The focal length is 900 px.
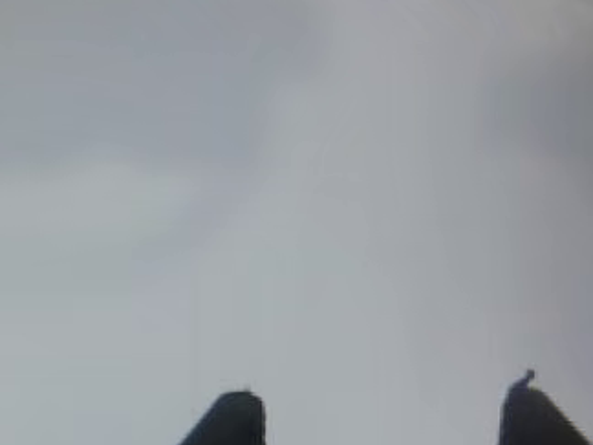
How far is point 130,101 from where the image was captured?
0.267 metres

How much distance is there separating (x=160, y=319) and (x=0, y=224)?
0.053m

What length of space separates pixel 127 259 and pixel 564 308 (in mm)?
134

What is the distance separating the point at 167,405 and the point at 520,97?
0.141 metres

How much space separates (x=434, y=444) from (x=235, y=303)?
76 mm

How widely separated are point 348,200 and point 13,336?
10.6 cm

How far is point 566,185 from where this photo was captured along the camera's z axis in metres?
0.271

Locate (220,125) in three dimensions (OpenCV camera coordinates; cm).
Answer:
(-2.2, -2.9, 26.8)

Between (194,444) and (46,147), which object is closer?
(194,444)

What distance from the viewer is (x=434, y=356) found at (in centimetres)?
27.5

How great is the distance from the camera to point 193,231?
27.0 cm

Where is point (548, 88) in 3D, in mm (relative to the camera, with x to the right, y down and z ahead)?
(76, -41, 268)

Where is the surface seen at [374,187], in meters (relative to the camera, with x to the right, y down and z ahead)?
(0.023, -0.011, 0.270)

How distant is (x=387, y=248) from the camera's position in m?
0.272

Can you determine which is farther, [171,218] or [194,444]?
[171,218]

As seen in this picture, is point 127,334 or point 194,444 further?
point 127,334

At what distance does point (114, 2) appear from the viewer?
0.264 meters

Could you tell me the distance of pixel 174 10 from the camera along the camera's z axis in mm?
264

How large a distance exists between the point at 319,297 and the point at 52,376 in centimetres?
8.2

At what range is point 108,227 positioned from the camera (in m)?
0.270

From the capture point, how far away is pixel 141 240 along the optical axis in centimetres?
27.0
